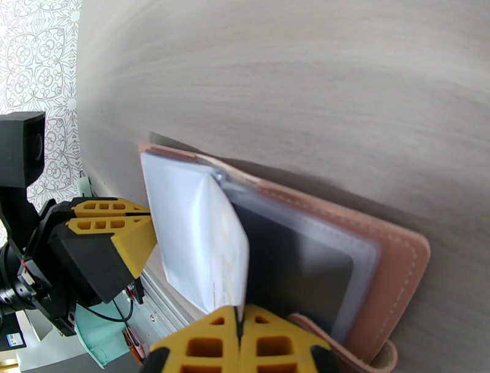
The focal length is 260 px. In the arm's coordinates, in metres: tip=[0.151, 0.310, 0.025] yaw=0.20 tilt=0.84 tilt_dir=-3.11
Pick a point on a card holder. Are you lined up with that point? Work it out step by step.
Card holder: at (405, 250)
Where the gripper would land, going straight down: (280, 297)
Gap right in the picture ≈ 0.042 m
Gap up in the picture ≈ 0.043 m
Picture right, in the arm's axes = (cos(yaw), sin(yaw)) = (cos(0.20), sin(0.20)) = (0.980, 0.199)
Picture up, in the arm's axes = (-sin(yaw), cos(yaw)) = (-0.199, 0.980)
Move = gap right × picture right + gap up × picture up = 0.042 × (0.980, 0.199) + 0.043 × (-0.199, 0.980) = (0.033, 0.050) m
Goal = tip + move = (0.151, 0.310) + (0.033, 0.050) = (0.184, 0.360) m
Distance to move = √(0.033² + 0.050²) = 0.060 m
Lined up (within 0.02 m)? 0.060 ≥ 0.02, so no
